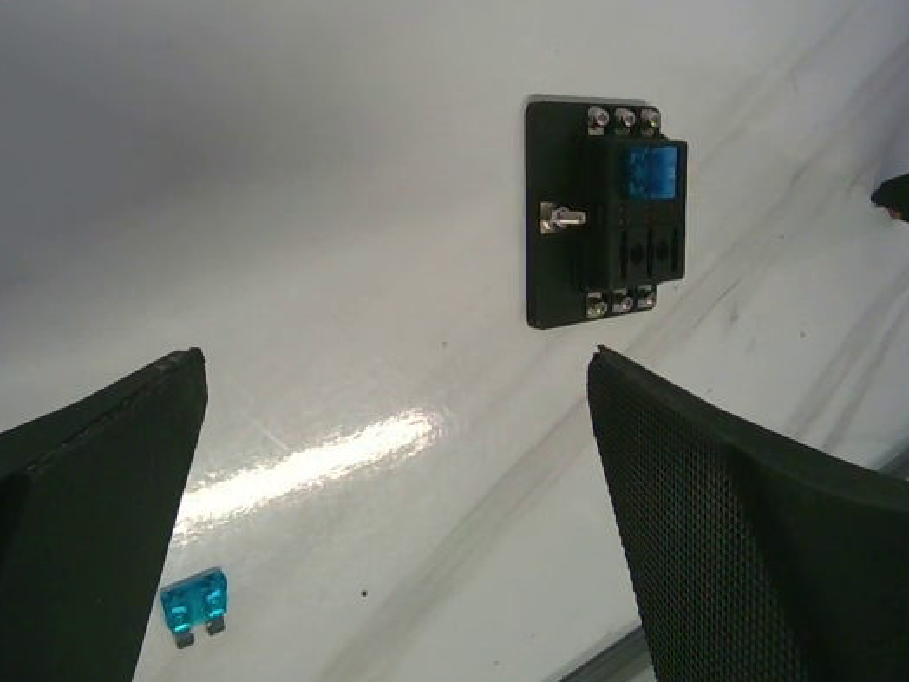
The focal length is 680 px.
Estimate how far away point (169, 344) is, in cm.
19.1
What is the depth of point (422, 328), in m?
0.236
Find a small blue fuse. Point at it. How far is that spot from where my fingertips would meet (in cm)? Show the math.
Where the fingertips would meet: at (366, 357), depth ≈ 15.0 cm
Small blue fuse: at (196, 601), depth ≈ 19.9 cm
Forward = object depth − fingertip depth = 19.9 − 15.0 = 4.9 cm
Right of the fingertips ≈ -5.2 cm
Down from the fingertips ≈ 7.8 cm
Distance = √(forward² + right² + down²) = √(4.9² + (-5.2)² + 7.8²) = 10.6 cm
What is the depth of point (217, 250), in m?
0.196
